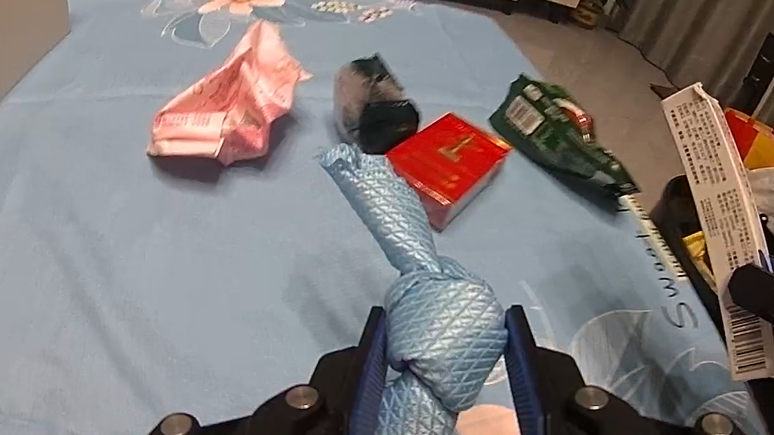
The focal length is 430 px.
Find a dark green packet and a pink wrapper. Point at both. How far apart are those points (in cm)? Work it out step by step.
Dark green packet: pixel (539, 119), depth: about 32.9 cm
Pink wrapper: pixel (218, 119), depth: about 22.2 cm
Offset in the image plane: about 21.1 cm
Depth offset = 32.9 - 22.2 = 10.7 cm
Total distance = sqrt(offset in the image plane^2 + depth offset^2) = sqrt(21.1^2 + 10.7^2) = 23.7 cm
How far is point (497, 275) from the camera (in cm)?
25.2
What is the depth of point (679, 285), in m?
0.292
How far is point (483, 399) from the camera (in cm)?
19.4
